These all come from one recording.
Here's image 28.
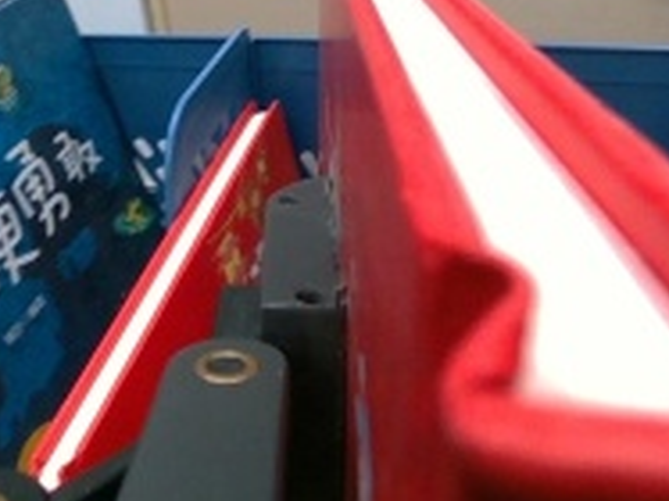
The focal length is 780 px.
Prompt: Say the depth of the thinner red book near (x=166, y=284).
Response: 20.4 centimetres

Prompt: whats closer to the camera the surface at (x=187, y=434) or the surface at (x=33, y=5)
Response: the surface at (x=187, y=434)

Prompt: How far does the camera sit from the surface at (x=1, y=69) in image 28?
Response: 25.6 centimetres

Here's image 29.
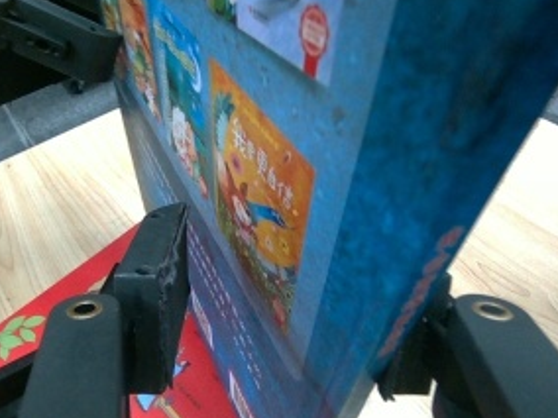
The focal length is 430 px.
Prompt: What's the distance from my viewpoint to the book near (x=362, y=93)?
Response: 4.7 centimetres

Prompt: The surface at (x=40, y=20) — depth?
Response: 15.4 centimetres

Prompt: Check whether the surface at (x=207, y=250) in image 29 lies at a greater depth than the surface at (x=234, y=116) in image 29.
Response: yes

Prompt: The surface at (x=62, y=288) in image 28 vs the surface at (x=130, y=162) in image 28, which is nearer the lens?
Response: the surface at (x=62, y=288) in image 28

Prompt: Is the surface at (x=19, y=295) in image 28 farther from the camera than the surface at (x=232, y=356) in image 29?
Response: yes

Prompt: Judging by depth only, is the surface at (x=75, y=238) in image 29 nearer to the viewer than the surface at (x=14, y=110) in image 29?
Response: yes

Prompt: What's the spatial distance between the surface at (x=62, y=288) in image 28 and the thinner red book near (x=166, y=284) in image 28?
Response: 9.3 centimetres

